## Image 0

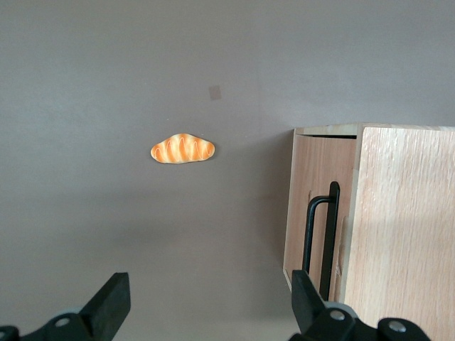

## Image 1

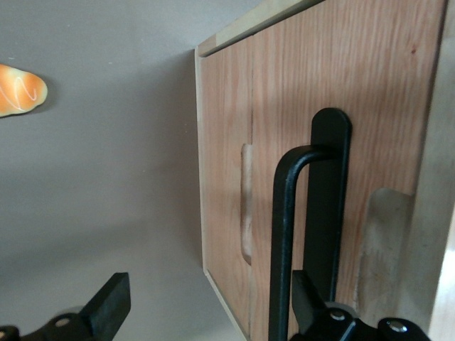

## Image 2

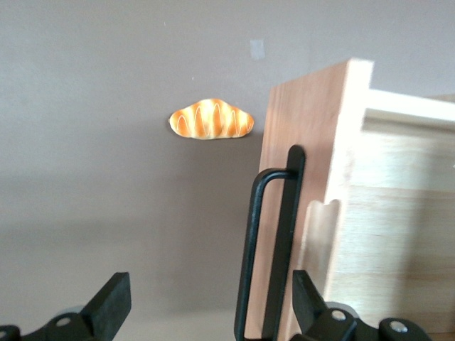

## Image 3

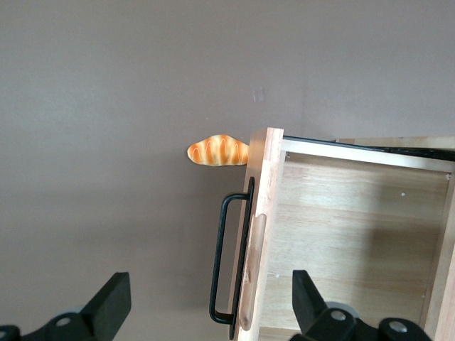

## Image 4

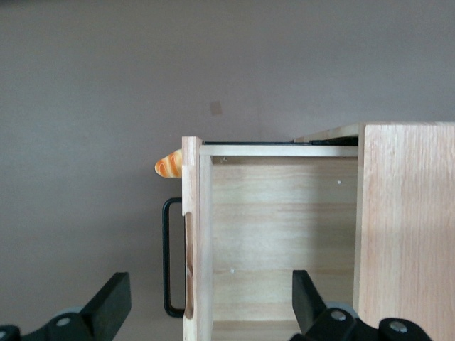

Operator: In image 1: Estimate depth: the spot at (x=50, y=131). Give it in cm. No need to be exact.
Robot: About 32cm from the camera.
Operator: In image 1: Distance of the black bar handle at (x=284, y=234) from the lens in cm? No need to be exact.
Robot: Maybe 15cm.
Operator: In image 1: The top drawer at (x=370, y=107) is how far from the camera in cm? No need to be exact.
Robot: Looks like 13cm.
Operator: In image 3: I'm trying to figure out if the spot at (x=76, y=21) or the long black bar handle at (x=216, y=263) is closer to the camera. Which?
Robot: The long black bar handle at (x=216, y=263) is nearer.
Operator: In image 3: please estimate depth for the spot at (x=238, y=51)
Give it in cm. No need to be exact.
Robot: That's 56cm.
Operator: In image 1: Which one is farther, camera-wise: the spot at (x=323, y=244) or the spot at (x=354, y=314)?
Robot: The spot at (x=323, y=244), it's more distant.
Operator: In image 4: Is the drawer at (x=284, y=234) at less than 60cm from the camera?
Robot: yes
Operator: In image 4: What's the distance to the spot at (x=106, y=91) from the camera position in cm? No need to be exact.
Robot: Looks like 61cm.
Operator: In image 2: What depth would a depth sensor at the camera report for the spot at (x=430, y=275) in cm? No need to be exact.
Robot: It's roughly 34cm from the lens.
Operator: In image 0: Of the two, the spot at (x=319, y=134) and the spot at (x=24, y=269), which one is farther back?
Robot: The spot at (x=24, y=269) is more distant.
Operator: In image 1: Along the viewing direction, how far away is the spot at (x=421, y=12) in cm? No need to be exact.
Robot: Looks like 10cm.
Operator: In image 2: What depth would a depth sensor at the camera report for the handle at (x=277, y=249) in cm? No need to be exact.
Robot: About 23cm.
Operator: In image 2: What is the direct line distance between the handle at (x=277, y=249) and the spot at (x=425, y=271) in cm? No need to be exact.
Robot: Around 23cm, point to point.
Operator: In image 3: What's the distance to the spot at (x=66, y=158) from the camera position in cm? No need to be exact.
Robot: 57cm.
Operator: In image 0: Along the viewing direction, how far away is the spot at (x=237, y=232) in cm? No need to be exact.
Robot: Somewhere near 64cm.
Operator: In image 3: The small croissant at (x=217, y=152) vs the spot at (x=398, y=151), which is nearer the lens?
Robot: That's the spot at (x=398, y=151).
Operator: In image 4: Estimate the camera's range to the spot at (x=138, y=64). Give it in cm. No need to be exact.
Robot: Looks like 61cm.
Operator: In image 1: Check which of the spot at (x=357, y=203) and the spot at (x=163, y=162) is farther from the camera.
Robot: I think the spot at (x=163, y=162).
